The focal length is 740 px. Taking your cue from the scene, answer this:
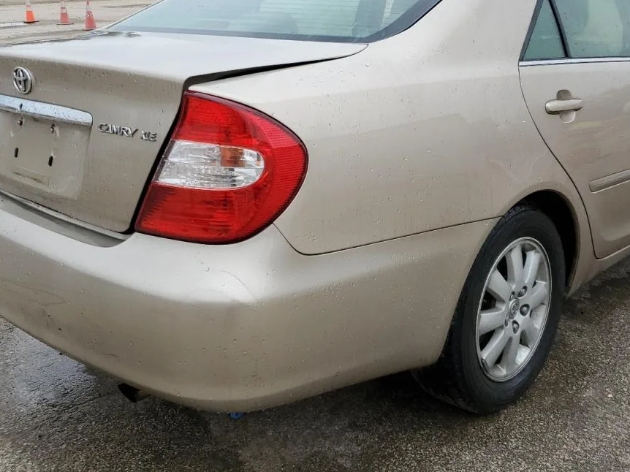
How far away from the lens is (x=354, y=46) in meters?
2.03

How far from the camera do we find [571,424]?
241cm

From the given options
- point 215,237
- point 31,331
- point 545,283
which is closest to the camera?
point 215,237

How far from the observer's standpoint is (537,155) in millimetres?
2271

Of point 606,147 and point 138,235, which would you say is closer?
point 138,235

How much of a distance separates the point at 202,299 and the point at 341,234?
1.19ft

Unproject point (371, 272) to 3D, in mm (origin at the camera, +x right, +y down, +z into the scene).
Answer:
(143, 91, 1864)

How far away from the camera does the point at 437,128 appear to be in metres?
1.97

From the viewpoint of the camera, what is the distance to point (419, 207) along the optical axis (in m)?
1.94

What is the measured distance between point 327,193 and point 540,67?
3.32 feet

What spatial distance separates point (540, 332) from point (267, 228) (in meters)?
1.30

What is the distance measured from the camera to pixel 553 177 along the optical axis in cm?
235

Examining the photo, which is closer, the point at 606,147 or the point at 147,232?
the point at 147,232

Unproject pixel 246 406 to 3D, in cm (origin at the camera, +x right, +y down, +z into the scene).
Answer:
(-16, 41, 182)

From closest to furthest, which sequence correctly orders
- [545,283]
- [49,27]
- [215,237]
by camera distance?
[215,237]
[545,283]
[49,27]

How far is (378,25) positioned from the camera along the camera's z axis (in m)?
2.15

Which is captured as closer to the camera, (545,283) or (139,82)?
(139,82)

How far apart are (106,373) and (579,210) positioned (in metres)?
1.64

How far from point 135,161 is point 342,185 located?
501 millimetres

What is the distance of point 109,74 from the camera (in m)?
1.86

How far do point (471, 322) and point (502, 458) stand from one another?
0.45m

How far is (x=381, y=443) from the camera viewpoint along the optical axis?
2.36 metres

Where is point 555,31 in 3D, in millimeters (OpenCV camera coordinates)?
(825, -705, 2489)
